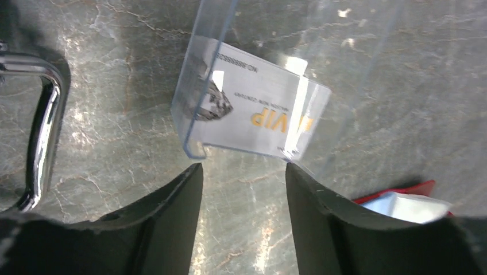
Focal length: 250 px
fingertip-to-credit card located at x=258, y=105 distance	4 centimetres
